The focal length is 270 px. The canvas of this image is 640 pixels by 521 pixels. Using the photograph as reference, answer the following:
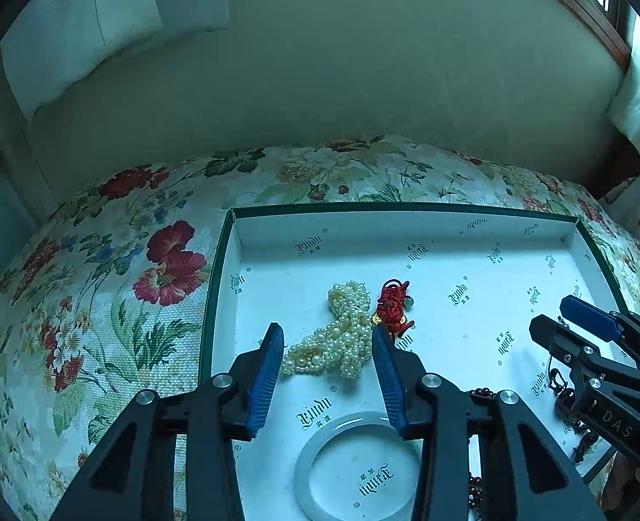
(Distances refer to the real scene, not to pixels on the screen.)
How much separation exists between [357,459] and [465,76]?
17.61 inches

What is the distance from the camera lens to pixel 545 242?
194 millimetres

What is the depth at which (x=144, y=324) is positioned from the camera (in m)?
0.144

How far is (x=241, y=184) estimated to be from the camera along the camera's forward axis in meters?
0.256

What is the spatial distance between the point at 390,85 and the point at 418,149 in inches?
4.10

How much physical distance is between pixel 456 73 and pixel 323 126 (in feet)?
0.702

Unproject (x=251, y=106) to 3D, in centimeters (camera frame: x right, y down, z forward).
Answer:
(-8.9, -19.7, 29.2)

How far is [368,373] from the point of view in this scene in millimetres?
132

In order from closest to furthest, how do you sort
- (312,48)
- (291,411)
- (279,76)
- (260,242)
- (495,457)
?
(495,457) < (291,411) < (260,242) < (312,48) < (279,76)

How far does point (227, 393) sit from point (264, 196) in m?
0.200

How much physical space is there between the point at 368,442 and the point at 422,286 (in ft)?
0.338

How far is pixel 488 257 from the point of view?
0.182 m

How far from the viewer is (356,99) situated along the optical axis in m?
0.305

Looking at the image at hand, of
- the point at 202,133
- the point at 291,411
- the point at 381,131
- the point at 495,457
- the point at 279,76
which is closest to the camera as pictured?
the point at 495,457

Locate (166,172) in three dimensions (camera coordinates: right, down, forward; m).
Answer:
(-0.190, -0.110, 0.277)

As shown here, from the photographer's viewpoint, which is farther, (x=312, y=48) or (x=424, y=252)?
(x=312, y=48)

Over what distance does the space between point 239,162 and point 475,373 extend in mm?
302

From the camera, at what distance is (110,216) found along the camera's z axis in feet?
0.759

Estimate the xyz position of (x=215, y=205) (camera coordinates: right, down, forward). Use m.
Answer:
(-0.100, -0.052, 0.236)

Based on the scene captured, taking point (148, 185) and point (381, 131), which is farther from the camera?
point (381, 131)

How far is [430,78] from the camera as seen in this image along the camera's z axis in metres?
0.281

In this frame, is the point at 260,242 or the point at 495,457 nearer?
the point at 495,457

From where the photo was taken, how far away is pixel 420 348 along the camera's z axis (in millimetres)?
140
